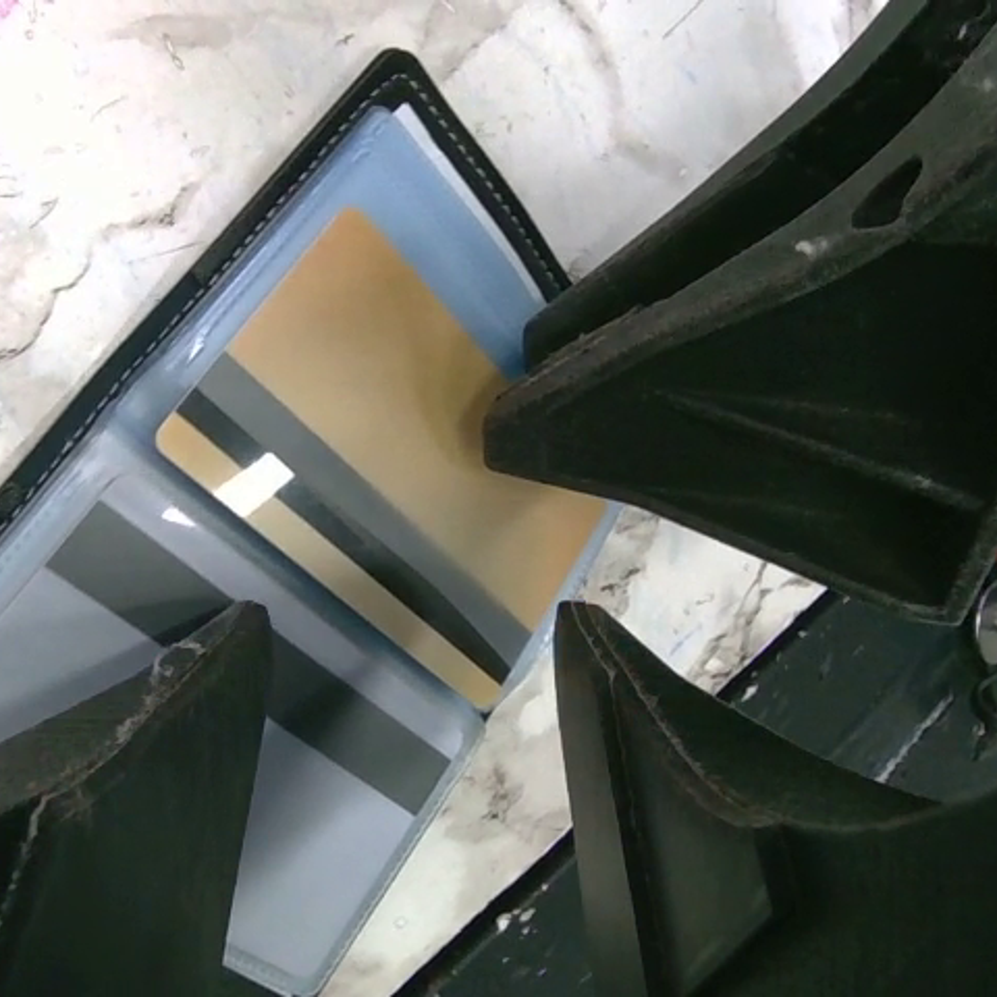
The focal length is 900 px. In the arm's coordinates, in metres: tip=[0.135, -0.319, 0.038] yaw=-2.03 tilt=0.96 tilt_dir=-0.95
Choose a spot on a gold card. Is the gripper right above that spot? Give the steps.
Gold card: at (325, 430)
Spot straight below the gripper: (361, 607)
Error right in the picture ≈ -0.007 m
Error up in the picture ≈ 0.032 m
Picture right, in the arm's axes = (cos(yaw), sin(yaw)) = (cos(-2.03), sin(-2.03)) = (-0.443, -0.896)
Picture up, in the arm's axes = (-sin(yaw), cos(yaw)) = (0.896, -0.443)
Move = error right × picture right + error up × picture up = -0.007 × (-0.443, -0.896) + 0.032 × (0.896, -0.443) = (0.032, -0.008) m
Target = tip + move = (0.135, -0.319) + (0.032, -0.008) = (0.167, -0.327) m
Length of the move = √(0.032² + (-0.008)²) = 0.033 m
Lined up (within 0.02 m)? 0.033 ≥ 0.02, so no
